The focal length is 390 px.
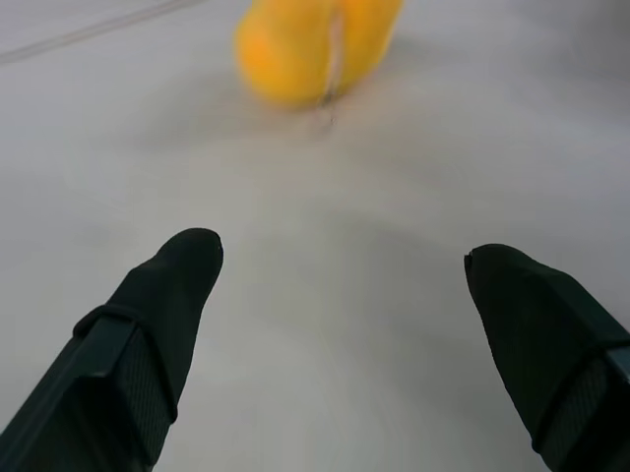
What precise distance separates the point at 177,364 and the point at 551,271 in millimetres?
77

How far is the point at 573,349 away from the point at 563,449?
18mm

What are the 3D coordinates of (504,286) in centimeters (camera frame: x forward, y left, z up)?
(8.5, -4.2, -1.1)

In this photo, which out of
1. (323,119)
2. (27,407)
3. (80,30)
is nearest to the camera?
(27,407)

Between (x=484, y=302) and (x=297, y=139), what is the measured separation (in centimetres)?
14.6

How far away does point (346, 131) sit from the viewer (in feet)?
0.703

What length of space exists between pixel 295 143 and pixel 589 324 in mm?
169

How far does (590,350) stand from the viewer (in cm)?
6.1

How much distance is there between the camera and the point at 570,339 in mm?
64

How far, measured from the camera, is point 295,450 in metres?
0.118

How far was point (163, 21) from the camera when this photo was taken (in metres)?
0.301

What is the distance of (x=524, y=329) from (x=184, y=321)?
0.068 metres

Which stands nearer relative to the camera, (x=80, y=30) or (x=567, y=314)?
(x=567, y=314)

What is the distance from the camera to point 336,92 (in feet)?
0.755

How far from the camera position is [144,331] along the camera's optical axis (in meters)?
0.063

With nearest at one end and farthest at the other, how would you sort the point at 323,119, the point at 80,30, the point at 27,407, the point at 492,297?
the point at 27,407 → the point at 492,297 → the point at 323,119 → the point at 80,30

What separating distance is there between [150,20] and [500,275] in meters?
0.330

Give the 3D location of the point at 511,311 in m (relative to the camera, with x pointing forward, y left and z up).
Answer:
(0.081, -0.042, -0.016)

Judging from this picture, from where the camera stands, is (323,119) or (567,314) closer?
(567,314)

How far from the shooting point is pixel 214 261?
10.1 centimetres

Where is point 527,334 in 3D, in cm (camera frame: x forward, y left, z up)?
(7.5, -4.2, -1.9)

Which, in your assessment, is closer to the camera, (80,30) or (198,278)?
(198,278)

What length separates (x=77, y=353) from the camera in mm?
58
